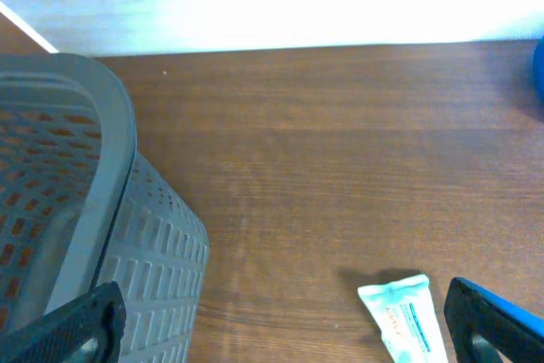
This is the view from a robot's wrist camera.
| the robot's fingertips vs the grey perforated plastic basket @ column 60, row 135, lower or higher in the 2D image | lower |
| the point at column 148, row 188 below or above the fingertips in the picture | above |
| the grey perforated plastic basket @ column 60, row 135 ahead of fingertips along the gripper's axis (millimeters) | 202 |
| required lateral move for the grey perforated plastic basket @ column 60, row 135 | left |
